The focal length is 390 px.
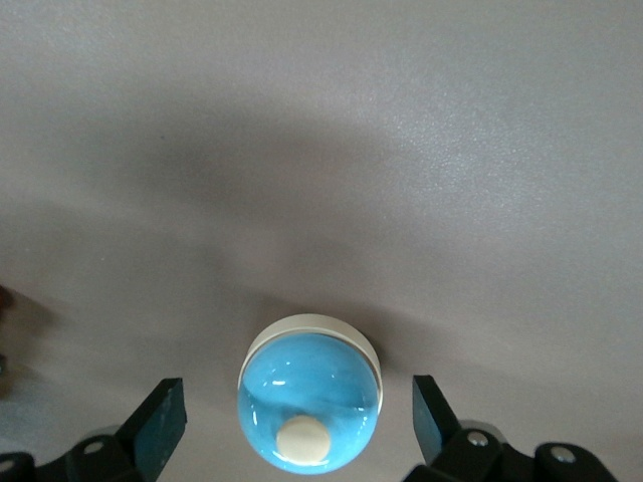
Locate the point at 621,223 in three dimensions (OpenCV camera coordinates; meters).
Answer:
(0.120, -0.008, 0.155)

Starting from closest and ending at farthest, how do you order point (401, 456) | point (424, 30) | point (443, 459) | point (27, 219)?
1. point (443, 459)
2. point (424, 30)
3. point (27, 219)
4. point (401, 456)

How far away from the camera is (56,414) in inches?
7.31

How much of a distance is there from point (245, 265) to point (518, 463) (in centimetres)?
11.6

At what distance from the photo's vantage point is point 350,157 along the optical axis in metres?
0.15

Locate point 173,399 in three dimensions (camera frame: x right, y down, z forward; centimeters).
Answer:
(-5.4, 5.7, 14.0)

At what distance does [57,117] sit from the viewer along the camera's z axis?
154 millimetres

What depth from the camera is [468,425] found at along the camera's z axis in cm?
17.2

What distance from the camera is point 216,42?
5.72 inches

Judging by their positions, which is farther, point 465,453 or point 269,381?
point 269,381

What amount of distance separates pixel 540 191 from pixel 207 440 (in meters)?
0.19

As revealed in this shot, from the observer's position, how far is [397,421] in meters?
0.18

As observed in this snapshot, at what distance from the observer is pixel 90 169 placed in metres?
0.16

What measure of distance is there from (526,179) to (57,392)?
0.23 meters

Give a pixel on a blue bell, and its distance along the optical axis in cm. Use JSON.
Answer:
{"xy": [309, 391], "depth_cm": 14.2}

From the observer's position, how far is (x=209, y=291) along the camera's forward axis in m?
0.17

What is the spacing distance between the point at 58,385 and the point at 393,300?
161 mm

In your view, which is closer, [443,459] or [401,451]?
[443,459]
